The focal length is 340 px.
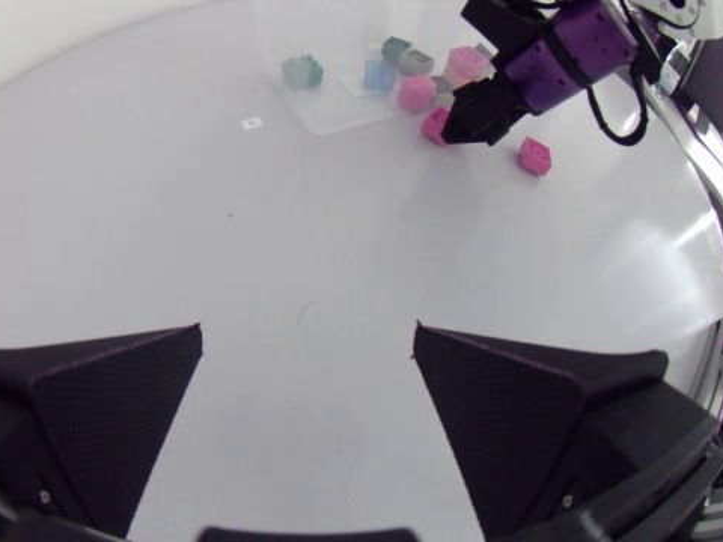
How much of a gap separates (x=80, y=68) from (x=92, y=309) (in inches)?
15.66

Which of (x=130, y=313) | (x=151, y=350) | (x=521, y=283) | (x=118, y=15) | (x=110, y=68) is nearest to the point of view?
(x=151, y=350)

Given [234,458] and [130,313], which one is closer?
[234,458]

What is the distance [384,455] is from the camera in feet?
0.627

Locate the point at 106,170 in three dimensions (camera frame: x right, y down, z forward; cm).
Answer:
(-23.1, -9.0, 23.8)

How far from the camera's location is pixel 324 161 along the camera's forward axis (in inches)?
11.04

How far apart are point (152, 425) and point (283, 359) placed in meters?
0.138

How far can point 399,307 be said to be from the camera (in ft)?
0.773

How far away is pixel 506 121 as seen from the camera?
0.220 metres

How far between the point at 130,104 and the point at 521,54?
38.2 centimetres

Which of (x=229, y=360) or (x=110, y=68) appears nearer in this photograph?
(x=229, y=360)

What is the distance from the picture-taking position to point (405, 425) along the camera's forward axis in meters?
0.202

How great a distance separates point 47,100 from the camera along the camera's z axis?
0.266 m

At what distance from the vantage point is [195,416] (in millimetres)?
179

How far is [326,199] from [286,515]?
228 mm

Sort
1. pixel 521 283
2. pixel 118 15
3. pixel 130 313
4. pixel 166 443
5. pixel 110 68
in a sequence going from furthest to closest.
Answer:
pixel 118 15 > pixel 110 68 > pixel 521 283 > pixel 130 313 > pixel 166 443

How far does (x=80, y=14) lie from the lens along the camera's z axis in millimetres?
282

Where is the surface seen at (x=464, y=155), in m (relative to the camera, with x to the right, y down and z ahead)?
(0.106, -0.112, 0.317)

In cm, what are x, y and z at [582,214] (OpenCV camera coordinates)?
(24.9, -5.6, 32.0)

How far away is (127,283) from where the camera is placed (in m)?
0.203

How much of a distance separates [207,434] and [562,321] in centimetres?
28.1

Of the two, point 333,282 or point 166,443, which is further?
point 333,282

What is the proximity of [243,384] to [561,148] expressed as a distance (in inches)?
17.21
